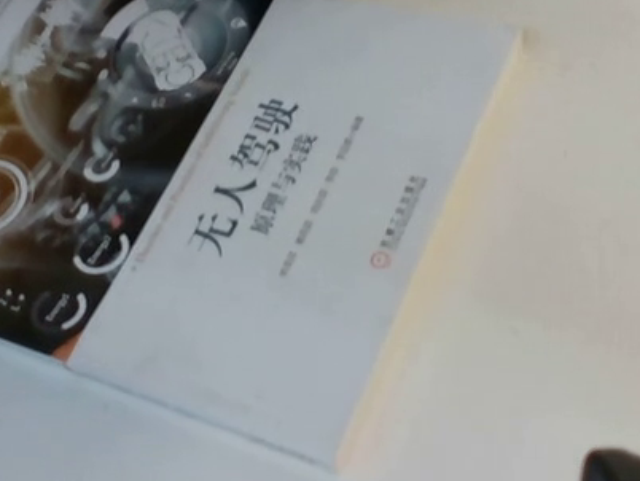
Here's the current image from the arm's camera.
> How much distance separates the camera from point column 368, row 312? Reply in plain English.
The distance between the lens and point column 368, row 312 is 32.9 centimeters.
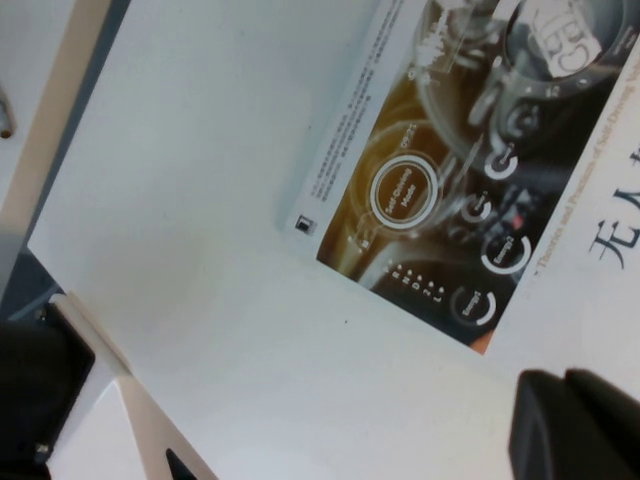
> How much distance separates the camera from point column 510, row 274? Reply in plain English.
The distance between the lens and point column 510, row 274 is 26.7 centimeters.
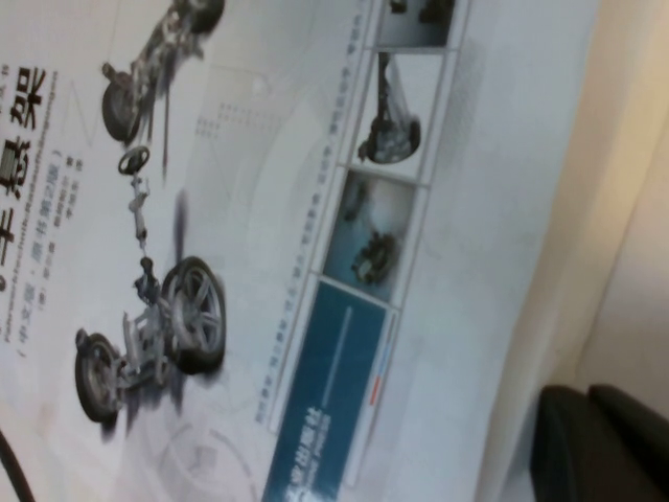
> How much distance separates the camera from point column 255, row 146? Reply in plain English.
The distance between the lens and point column 255, row 146 is 18.2 centimeters.
